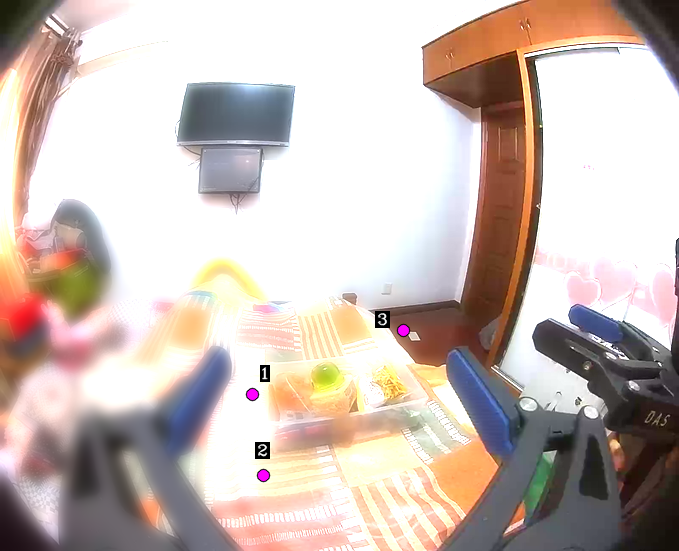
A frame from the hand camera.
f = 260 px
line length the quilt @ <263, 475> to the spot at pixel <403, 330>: 1.7 metres
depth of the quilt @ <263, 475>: 0.3 metres
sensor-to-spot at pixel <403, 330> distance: 1.9 metres
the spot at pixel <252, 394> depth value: 0.5 metres
